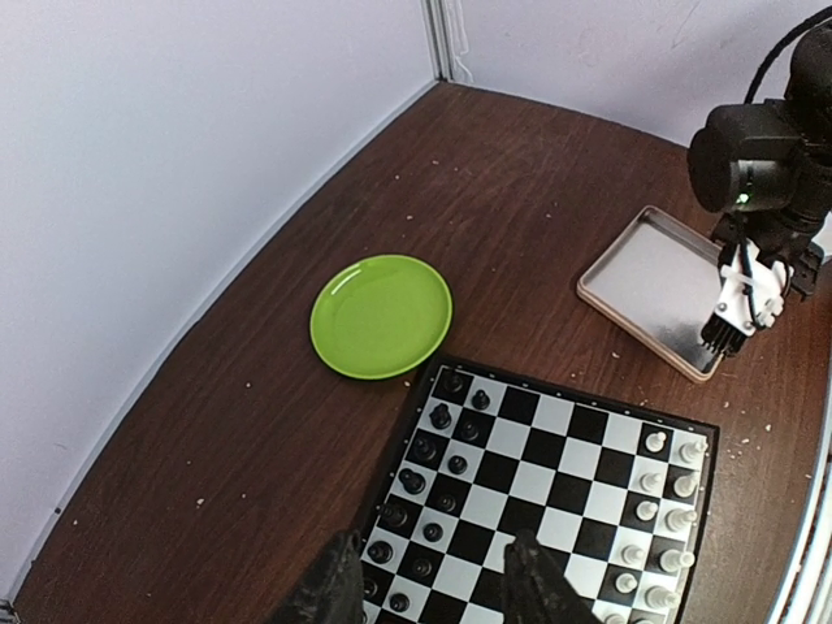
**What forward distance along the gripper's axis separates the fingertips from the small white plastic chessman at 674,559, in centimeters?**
11.4cm

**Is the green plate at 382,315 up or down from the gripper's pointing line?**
down

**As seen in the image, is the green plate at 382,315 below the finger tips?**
no

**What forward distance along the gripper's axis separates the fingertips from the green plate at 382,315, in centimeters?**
36.1cm

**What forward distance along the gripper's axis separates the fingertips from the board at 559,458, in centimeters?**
20.8cm

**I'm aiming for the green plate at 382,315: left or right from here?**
left

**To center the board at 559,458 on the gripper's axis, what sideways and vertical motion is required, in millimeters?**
right 108mm; down 157mm

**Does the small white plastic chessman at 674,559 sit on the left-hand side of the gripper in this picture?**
no

